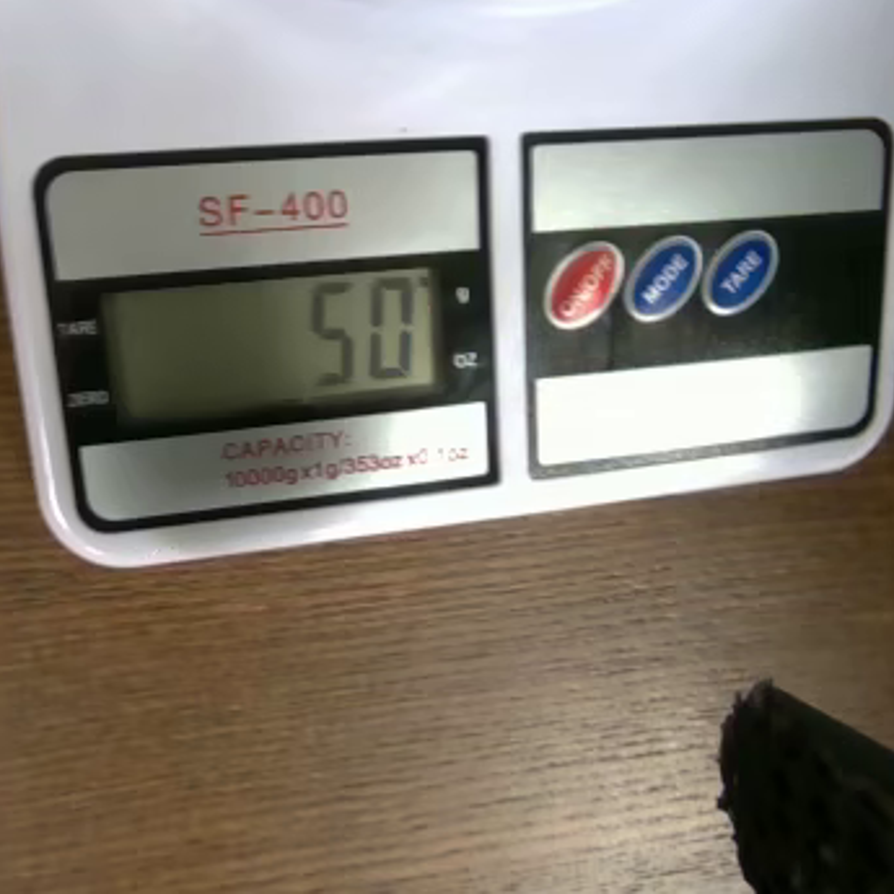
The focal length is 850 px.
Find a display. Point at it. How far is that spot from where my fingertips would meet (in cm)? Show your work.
Where the fingertips would meet: at (337, 727), depth ≈ 9.5 cm
Display: at (325, 338), depth ≈ 13.1 cm
Forward = object depth - fingertip depth = 13.1 - 9.5 = 3.6 cm
Right of the fingertips ≈ -0.2 cm
Down from the fingertips ≈ -4.8 cm
Total distance = √(forward² + right² + down²) = √(3.6² + (-0.2)² + (-4.8)²) = 6.0 cm
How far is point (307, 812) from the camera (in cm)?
15.6
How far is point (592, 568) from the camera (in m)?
0.16
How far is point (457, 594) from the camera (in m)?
0.16
